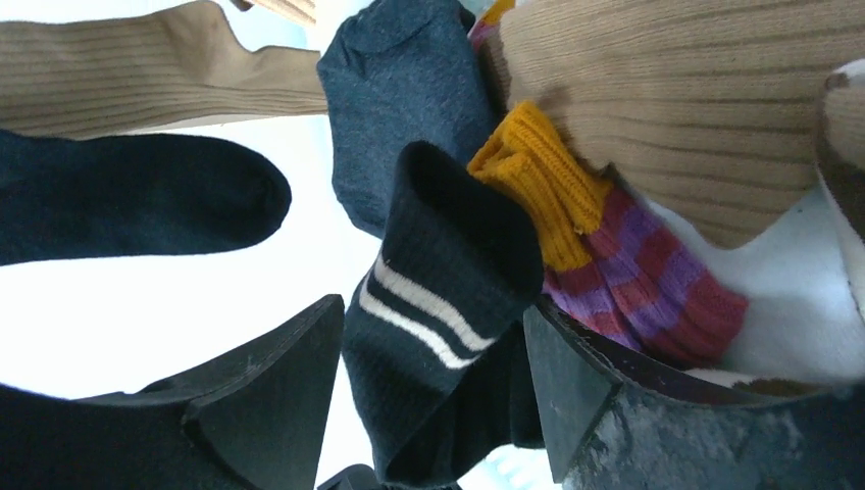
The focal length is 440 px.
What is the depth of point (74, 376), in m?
0.64
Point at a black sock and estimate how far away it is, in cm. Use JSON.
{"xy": [151, 194], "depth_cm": 26.9}
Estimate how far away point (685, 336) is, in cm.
13.1
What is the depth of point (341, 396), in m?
0.81
